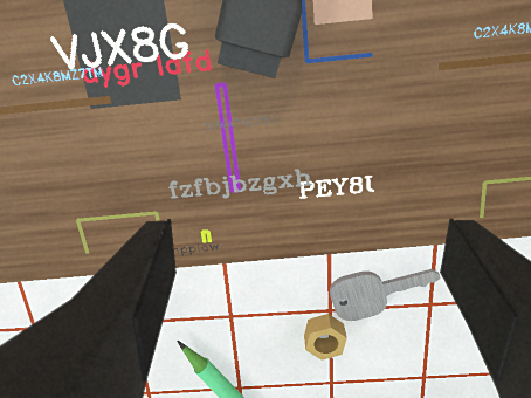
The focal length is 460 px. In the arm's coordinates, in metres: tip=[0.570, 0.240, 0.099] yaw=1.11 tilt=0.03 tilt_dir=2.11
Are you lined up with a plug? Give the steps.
Plug: at (257, 25)
Going straight down, the gripper lands at: (287, 122)
Gap right in the picture ≈ -0.012 m
Gap up in the picture ≈ 0.043 m
Picture right, in the arm's axes = (cos(yaw), sin(yaw)) = (cos(1.11), sin(1.11)) = (0.445, 0.896)
Picture up, in the arm's axes = (-sin(yaw), cos(yaw)) = (-0.896, 0.445)
Move = gap right × picture right + gap up × picture up = -0.012 × (0.445, 0.896) + 0.043 × (-0.896, 0.445) = (-0.044, 0.008) m
New position = tip + move = (0.570, 0.240) + (-0.044, 0.008) = (0.526, 0.248) m
Length of the move = √((-0.044)² + 0.008²) = 0.045 m
Lined up (within 0.02 m)? 0.045 ≥ 0.02, so no
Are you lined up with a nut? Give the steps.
Nut: at (328, 343)
Going straight down, the gripper lands at: (287, 122)
Gap right in the picture ≈ 0.023 m
Gap up in the picture ≈ -0.123 m
Picture right, in the arm's axes = (cos(yaw), sin(yaw)) = (cos(1.11), sin(1.11)) = (0.445, 0.896)
Picture up, in the arm's axes = (-sin(yaw), cos(yaw)) = (-0.896, 0.445)
Move = gap right × picture right + gap up × picture up = 0.023 × (0.445, 0.896) + (-0.123) × (-0.896, 0.445) = (0.120, -0.034) m
New position = tip + move = (0.570, 0.240) + (0.120, -0.034) = (0.690, 0.206) m
Length of the move = √(0.120² + (-0.034)²) = 0.125 m
Lined up (within 0.02 m)? 0.125 ≥ 0.02, so no
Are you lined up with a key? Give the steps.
Key: at (372, 292)
Going straight down, the gripper lands at: (287, 122)
Gap right in the picture ≈ 0.044 m
Gap up in the picture ≈ -0.090 m
Picture right, in the arm's axes = (cos(yaw), sin(yaw)) = (cos(1.11), sin(1.11)) = (0.445, 0.896)
Picture up, in the arm's axes = (-sin(yaw), cos(yaw)) = (-0.896, 0.445)
Move = gap right × picture right + gap up × picture up = 0.044 × (0.445, 0.896) + (-0.090) × (-0.896, 0.445) = (0.100, -0.001) m
New position = tip + move = (0.570, 0.240) + (0.100, -0.001) = (0.670, 0.239) m
Length of the move = √(0.100² + (-0.001)²) = 0.100 m
Lined up (within 0.02 m)? 0.100 ≥ 0.02, so no
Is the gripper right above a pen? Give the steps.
Pen: at (223, 388)
Going straight down, the gripper lands at: (287, 122)
Gap right in the picture ≈ -0.032 m
Gap up in the picture ≈ -0.149 m
Picture right, in the arm's axes = (cos(yaw), sin(yaw)) = (cos(1.11), sin(1.11)) = (0.445, 0.896)
Picture up, in the arm's axes = (-sin(yaw), cos(yaw)) = (-0.896, 0.445)
Move = gap right × picture right + gap up × picture up = -0.032 × (0.445, 0.896) + (-0.149) × (-0.896, 0.445) = (0.119, -0.095) m
New position = tip + move = (0.570, 0.240) + (0.119, -0.095) = (0.689, 0.145) m
Length of the move = √(0.119² + (-0.095)²) = 0.152 m
Lined up (within 0.02 m)? 0.152 ≥ 0.02, so no
